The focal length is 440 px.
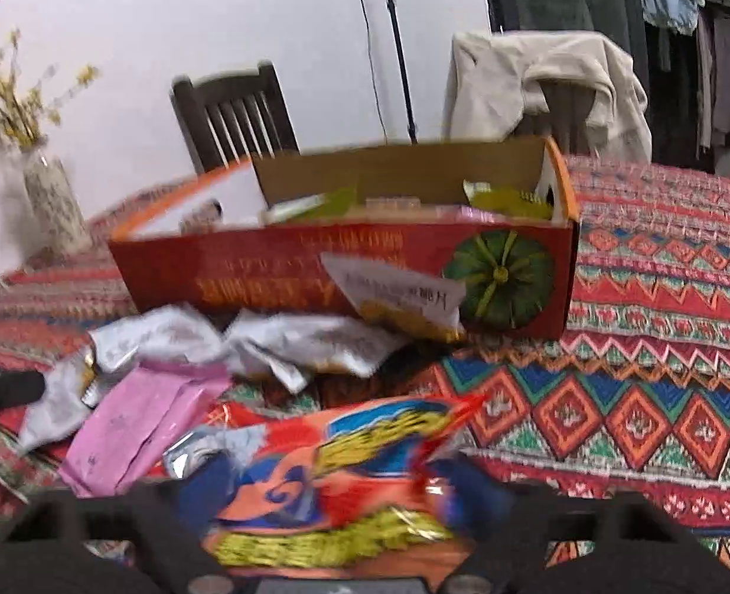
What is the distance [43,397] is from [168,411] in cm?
7.0

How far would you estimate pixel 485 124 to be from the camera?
3.520 ft

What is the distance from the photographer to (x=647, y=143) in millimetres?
932

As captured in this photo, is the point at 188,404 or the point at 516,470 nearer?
the point at 516,470

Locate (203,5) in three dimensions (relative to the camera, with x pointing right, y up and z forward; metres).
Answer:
(-0.404, 0.791, 0.917)

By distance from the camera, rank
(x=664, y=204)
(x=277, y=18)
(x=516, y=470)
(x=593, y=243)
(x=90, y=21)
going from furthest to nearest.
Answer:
(x=277, y=18) → (x=90, y=21) → (x=664, y=204) → (x=593, y=243) → (x=516, y=470)

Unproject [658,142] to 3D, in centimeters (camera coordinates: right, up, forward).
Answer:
(214.8, 121.0, 255.6)

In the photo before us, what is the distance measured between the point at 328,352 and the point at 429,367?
5.5 centimetres

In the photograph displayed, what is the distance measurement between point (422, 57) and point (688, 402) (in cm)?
183.4

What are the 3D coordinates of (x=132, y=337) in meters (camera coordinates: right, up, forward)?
(-0.143, -0.022, 0.244)

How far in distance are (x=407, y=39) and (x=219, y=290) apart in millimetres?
1745

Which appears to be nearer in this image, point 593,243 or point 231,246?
point 231,246

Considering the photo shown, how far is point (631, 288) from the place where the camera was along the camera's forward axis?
0.869 ft

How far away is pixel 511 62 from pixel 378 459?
3.828 feet

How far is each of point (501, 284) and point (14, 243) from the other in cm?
75.9

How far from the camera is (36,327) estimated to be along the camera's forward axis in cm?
36.7

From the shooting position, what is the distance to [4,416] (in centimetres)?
24.0

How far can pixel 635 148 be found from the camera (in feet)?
3.11

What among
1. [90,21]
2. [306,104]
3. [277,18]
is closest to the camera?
[90,21]

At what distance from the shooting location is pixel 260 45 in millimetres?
1142

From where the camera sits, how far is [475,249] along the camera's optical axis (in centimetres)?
21.4

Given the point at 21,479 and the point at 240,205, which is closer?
the point at 21,479

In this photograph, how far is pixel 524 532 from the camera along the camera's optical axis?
0.07m
